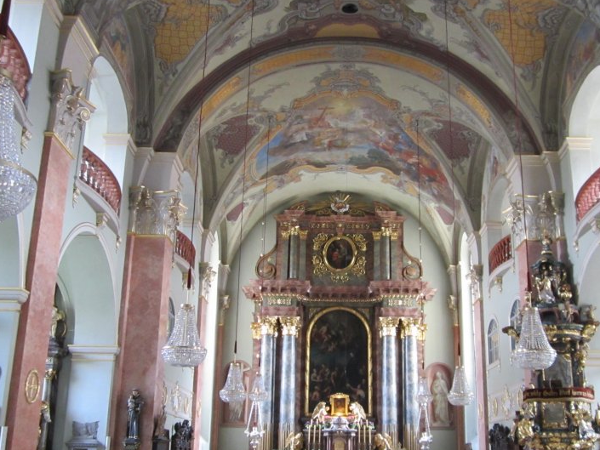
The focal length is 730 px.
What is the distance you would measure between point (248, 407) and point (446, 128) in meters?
9.91

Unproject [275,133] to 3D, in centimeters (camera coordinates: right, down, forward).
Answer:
(-57, -213, 1722)

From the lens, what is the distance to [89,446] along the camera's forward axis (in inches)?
451

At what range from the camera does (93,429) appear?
1155 centimetres

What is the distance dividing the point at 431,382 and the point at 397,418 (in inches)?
70.2

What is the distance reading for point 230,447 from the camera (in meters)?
20.5

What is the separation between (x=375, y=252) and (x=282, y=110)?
7.44 m

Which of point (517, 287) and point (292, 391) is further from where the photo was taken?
point (292, 391)

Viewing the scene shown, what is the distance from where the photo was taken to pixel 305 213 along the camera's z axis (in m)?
22.7

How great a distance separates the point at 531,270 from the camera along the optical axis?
12463 millimetres

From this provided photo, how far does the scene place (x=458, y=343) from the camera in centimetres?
2114

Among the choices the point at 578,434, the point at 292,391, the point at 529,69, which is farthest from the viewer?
the point at 292,391

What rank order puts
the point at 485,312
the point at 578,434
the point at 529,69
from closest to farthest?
the point at 578,434 < the point at 529,69 < the point at 485,312

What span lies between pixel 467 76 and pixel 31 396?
920 centimetres

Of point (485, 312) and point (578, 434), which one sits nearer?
point (578, 434)

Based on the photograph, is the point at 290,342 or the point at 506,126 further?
the point at 290,342

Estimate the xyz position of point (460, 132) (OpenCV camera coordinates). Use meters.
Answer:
(3.67, -2.11, 16.47)

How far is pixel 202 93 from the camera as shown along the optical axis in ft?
44.6

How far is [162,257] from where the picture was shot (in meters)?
12.8

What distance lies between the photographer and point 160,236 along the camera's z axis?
12951 mm

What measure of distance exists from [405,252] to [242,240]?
5076 mm

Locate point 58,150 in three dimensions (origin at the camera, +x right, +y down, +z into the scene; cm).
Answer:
(-303, -94, 940)

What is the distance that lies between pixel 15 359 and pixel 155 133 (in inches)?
232
